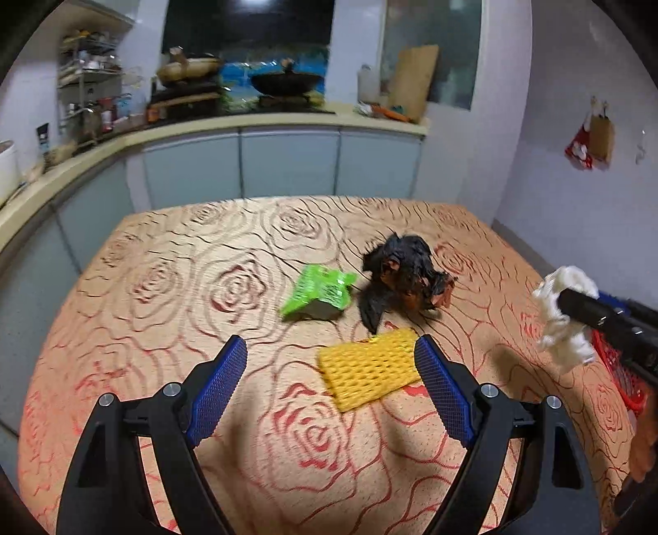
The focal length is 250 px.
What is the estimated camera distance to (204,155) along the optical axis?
0.729 metres

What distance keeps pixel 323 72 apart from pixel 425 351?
58.98 inches

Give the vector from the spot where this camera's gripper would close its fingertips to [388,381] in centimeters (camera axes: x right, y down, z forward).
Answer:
(4.0, 3.7, 2.4)

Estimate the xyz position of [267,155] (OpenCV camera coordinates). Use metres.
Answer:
(-0.218, -0.414, 0.809)

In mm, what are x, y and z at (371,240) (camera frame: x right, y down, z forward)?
(53, -42, 316)

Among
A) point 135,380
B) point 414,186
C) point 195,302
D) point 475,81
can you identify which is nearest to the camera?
point 135,380

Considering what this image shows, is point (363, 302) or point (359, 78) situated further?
point (359, 78)

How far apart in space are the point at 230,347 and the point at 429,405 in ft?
0.462

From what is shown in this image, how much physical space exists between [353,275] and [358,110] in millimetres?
1330

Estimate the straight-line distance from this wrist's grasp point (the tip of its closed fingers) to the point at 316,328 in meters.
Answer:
0.074

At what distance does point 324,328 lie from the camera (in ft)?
0.669

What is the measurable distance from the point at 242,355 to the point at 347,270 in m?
0.171

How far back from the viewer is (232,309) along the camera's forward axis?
20.9 centimetres

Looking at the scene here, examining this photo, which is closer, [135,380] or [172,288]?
[135,380]

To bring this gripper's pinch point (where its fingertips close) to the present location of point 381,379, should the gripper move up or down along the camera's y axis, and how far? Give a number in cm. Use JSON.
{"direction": "down", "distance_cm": 3.5}

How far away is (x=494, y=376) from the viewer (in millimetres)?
170

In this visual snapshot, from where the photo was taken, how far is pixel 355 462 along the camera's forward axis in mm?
122

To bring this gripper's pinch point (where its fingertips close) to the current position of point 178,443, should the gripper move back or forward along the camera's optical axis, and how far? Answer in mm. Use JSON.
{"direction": "back", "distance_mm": 83}

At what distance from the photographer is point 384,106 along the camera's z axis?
1119mm

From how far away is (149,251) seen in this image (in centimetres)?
26.3

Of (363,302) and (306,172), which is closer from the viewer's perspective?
(363,302)

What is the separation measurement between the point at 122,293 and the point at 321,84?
1.414 meters

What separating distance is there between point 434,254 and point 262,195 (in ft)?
2.490

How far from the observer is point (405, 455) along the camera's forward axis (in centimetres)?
12.5

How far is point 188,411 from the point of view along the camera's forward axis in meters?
0.062

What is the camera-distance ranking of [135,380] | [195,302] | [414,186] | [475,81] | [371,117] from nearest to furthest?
[135,380] < [195,302] < [475,81] < [371,117] < [414,186]

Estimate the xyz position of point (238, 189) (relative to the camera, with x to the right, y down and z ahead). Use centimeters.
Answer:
(-33.2, -30.7, 85.3)
